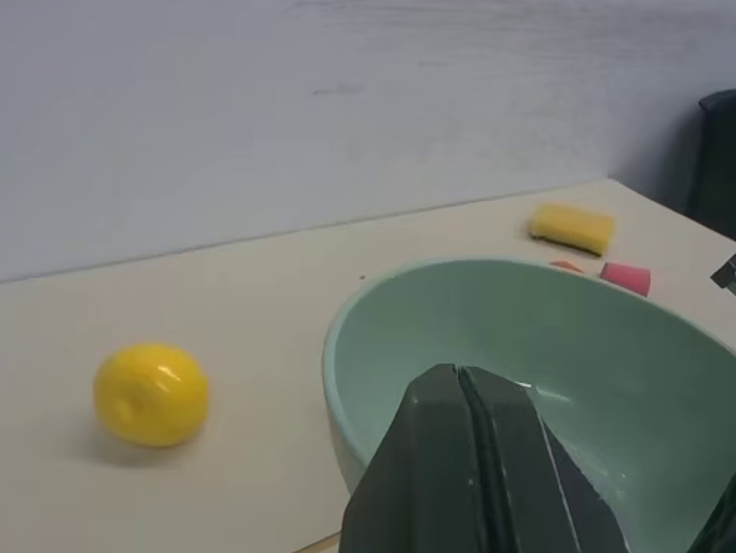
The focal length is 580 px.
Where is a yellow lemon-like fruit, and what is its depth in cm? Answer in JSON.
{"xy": [150, 386], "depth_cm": 32.9}
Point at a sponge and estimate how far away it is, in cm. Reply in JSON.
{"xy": [574, 226], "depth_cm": 68.6}
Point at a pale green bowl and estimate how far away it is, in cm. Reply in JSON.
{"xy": [656, 408], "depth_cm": 21.7}
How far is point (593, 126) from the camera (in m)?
0.815
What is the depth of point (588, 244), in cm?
68.1
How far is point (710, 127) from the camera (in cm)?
90.9
